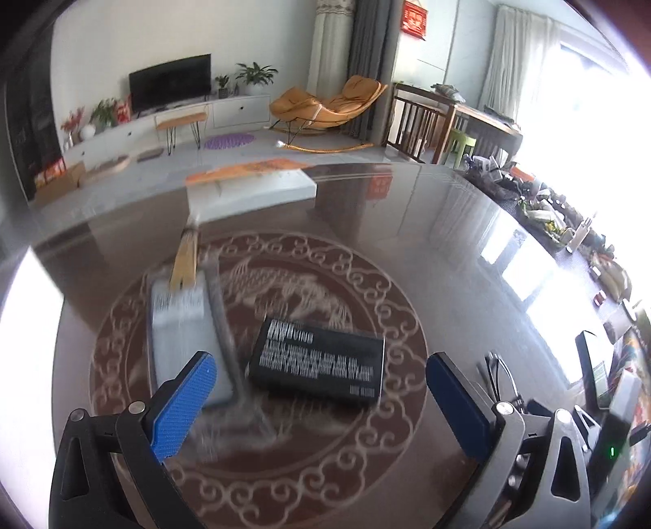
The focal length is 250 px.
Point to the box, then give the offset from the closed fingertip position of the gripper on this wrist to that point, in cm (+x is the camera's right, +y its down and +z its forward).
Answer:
(317, 360), offset (-0.1, 2.5, 5.4)

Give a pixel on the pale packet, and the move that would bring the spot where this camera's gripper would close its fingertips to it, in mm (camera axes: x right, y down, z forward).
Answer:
[181, 330], offset (-130, 11, 79)

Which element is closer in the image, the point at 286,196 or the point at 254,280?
the point at 254,280

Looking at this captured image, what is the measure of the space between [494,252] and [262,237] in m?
0.396

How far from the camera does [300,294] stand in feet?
0.882

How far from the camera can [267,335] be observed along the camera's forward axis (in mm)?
194

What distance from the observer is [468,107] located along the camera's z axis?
137.5cm

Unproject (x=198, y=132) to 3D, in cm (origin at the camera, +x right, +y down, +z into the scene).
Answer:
(-120.5, -150.4, 197.4)

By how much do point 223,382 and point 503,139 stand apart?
3.308 meters

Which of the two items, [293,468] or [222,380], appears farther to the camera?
[222,380]

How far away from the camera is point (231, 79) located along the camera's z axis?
1.856 meters

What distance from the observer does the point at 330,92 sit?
204.5cm

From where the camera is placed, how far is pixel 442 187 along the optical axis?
1.695ft

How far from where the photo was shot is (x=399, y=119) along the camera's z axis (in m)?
1.936

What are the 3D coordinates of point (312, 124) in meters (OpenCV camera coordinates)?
(-0.050, -1.233, 1.688)

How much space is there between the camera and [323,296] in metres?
0.270

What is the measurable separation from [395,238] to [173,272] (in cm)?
30.1

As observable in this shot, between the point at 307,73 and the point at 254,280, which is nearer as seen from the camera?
the point at 254,280

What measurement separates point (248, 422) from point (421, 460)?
151 mm
